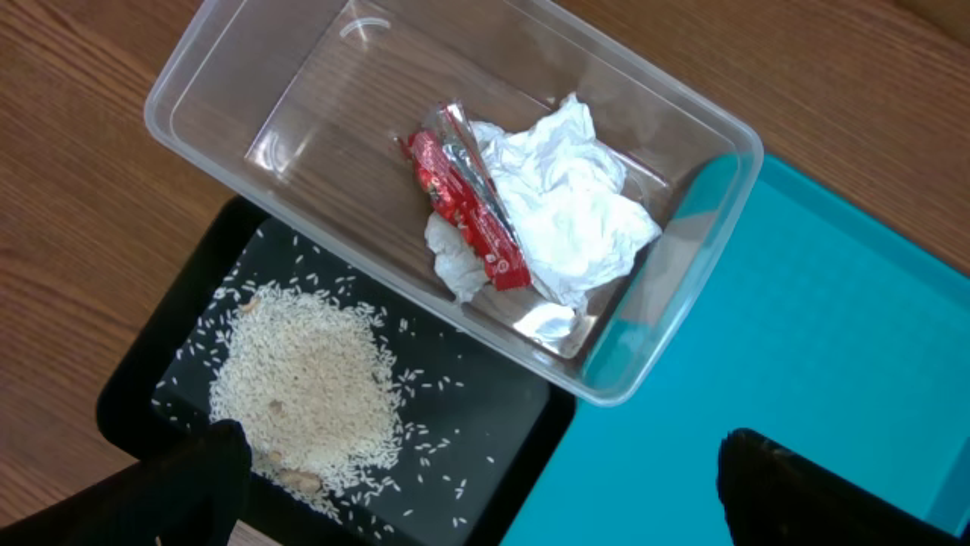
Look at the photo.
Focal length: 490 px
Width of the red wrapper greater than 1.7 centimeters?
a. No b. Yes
b
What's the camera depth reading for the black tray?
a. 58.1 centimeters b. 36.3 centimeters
b
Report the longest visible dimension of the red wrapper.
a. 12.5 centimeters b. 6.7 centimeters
a
